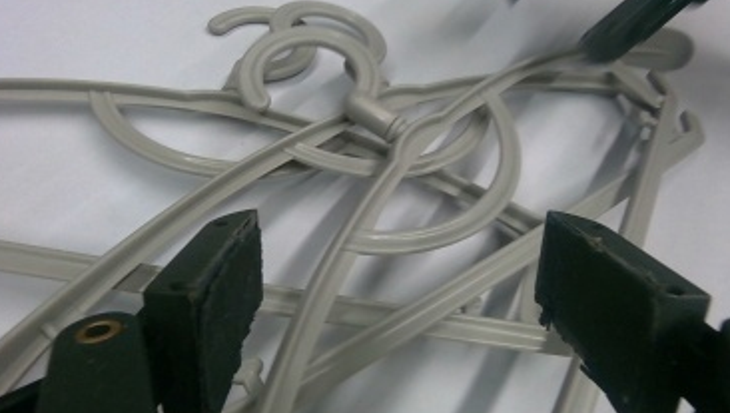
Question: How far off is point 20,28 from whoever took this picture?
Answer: Roughly 23.3 centimetres.

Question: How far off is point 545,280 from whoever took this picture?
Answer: Roughly 9.7 centimetres.

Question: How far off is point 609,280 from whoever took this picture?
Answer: Roughly 7.8 centimetres.

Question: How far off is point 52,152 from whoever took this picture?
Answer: Roughly 19.5 centimetres.

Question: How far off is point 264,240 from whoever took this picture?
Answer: Roughly 18.9 centimetres.

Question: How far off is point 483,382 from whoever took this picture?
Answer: Roughly 17.1 centimetres.

